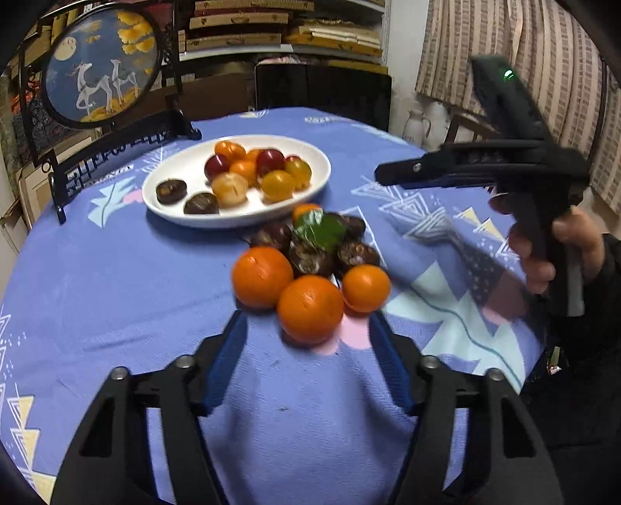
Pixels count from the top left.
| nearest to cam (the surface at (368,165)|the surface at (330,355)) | The surface at (330,355). |
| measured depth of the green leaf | 20 centimetres. |
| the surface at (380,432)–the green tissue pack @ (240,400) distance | No green tissue pack in this image. |
